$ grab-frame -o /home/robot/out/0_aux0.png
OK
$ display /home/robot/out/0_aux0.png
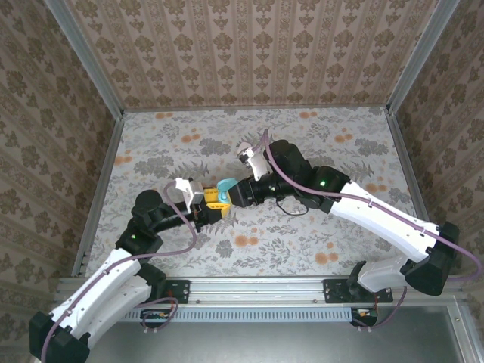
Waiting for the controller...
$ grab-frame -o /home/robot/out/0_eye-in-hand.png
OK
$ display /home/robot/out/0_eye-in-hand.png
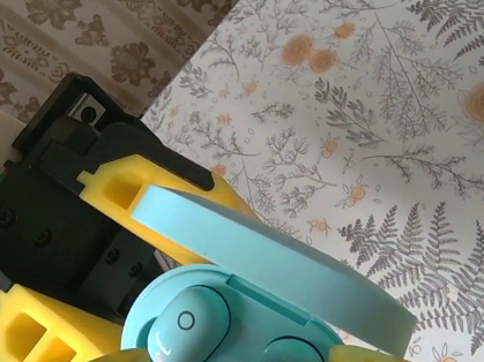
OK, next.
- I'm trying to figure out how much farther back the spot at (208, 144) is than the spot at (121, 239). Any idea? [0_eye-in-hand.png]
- about 36.7 cm
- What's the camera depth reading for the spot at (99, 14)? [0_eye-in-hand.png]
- about 59.7 cm
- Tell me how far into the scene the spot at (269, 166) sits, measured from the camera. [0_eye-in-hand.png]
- about 47.2 cm
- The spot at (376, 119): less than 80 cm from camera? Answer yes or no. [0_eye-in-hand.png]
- yes
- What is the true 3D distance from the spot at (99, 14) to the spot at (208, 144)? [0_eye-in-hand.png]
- about 23.9 cm
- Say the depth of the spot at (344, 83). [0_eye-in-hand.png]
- about 45.8 cm
